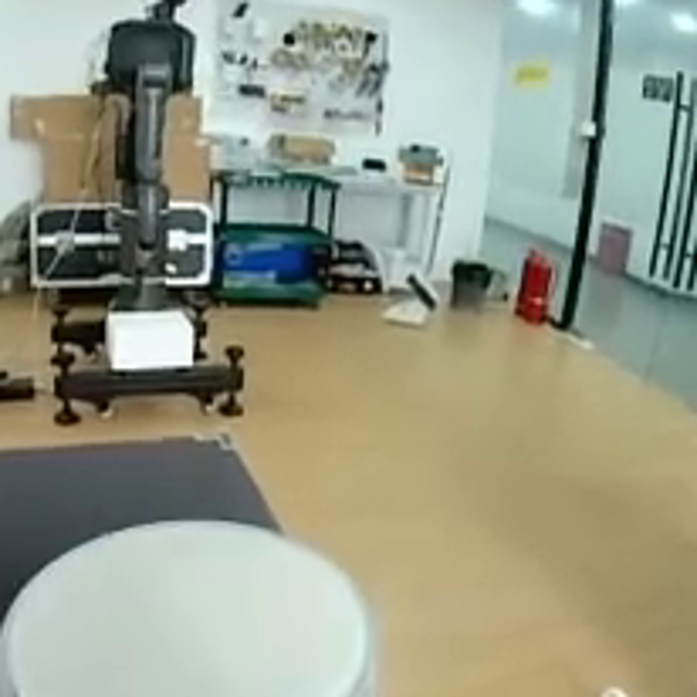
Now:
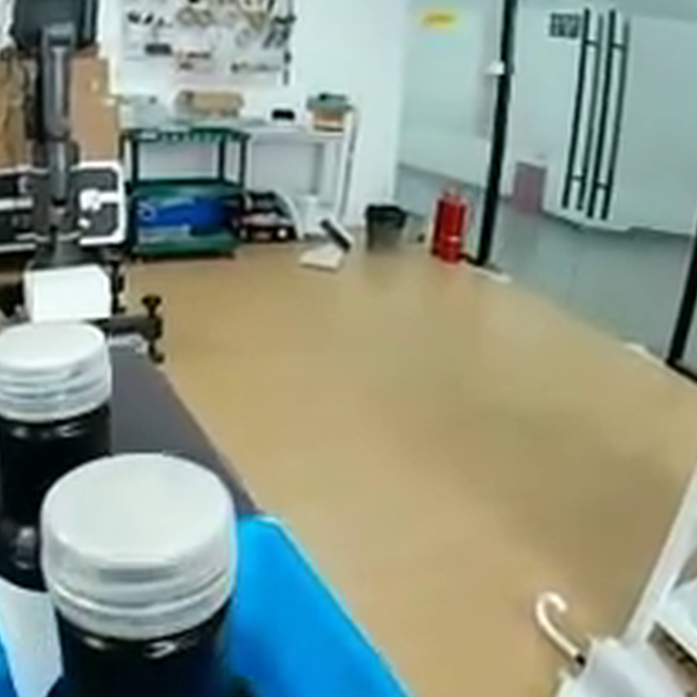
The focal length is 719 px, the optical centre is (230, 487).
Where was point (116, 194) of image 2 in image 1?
[204, 236]
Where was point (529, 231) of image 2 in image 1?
[613, 295]
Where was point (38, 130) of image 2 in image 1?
[129, 170]
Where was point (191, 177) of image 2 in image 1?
[279, 223]
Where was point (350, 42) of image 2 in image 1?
[442, 94]
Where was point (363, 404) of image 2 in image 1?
[441, 472]
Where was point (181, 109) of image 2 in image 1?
[272, 154]
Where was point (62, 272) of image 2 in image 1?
[145, 316]
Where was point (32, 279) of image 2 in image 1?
[114, 320]
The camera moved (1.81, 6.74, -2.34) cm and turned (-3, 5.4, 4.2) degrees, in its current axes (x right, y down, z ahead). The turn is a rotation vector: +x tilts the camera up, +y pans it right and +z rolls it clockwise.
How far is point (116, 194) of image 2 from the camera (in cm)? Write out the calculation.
Match in image 1: (204, 236)
Lens distortion: too large to triangulate
Depth ≈ 341.1 cm
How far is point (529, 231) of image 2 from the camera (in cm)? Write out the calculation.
Match in image 1: (613, 295)
Lens distortion: too large to triangulate
Depth ≈ 367.9 cm
